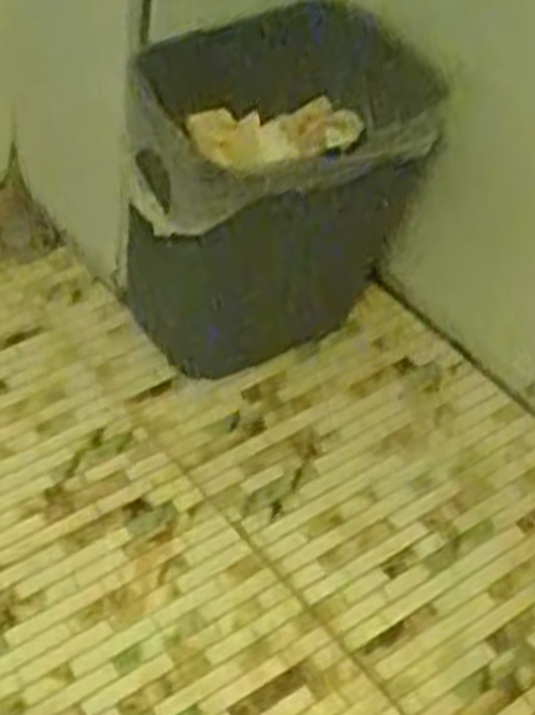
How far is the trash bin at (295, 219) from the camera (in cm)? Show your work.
Edge pixels: (285, 4), (285, 351)
Real span ≈ 29.7 cm
Apparent span = 351 - 4 = 347 px
Focal length ≈ 1180 px
Depth = focal length * real span / apparent span = 1180 * 29.7 / 347 = 101.0 cm
